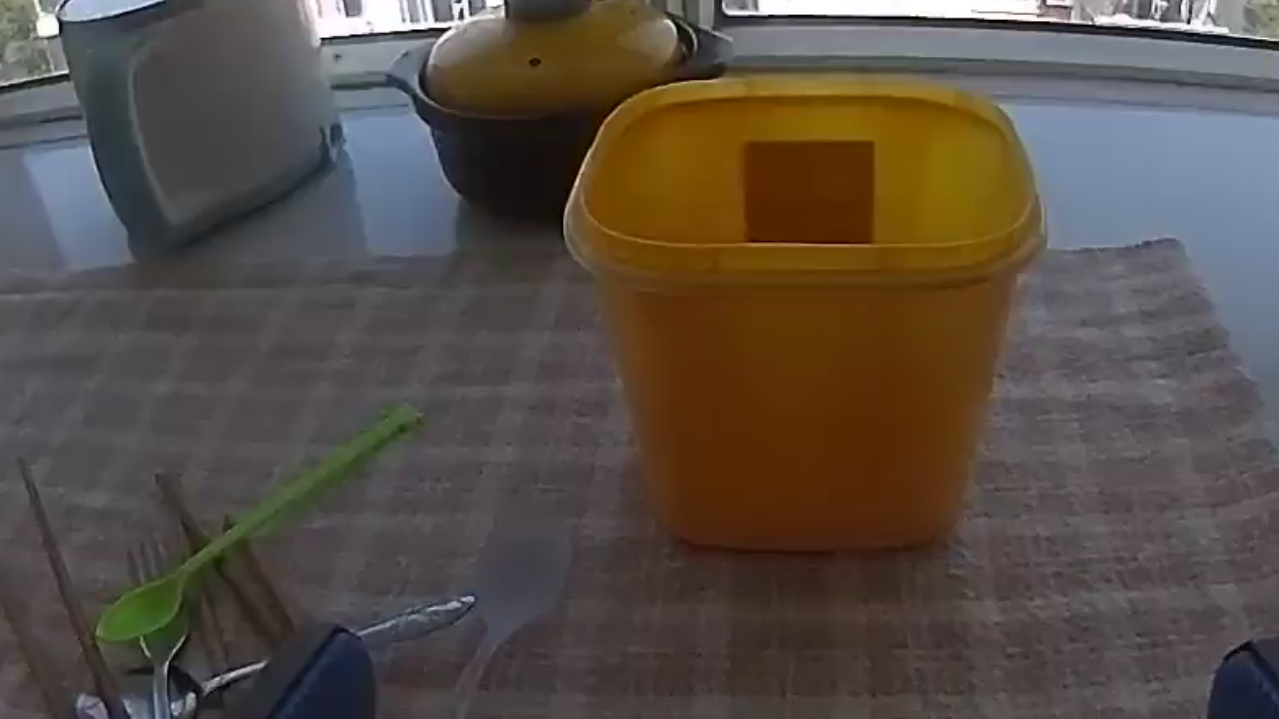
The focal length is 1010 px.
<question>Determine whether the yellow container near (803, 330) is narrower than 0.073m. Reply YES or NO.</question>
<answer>NO.</answer>
